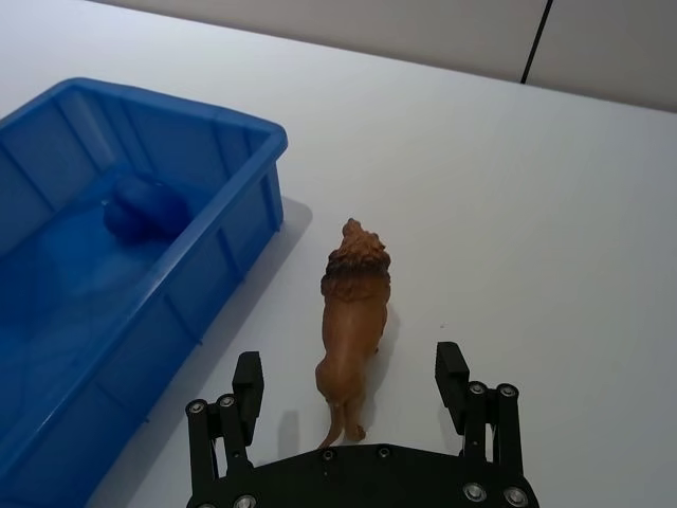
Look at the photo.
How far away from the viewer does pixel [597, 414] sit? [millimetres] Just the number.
209
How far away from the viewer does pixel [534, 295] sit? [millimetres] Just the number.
255
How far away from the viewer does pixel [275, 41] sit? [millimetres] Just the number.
464
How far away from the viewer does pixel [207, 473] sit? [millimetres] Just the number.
123
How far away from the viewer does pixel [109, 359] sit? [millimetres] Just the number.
164
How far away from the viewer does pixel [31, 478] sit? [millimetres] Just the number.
152
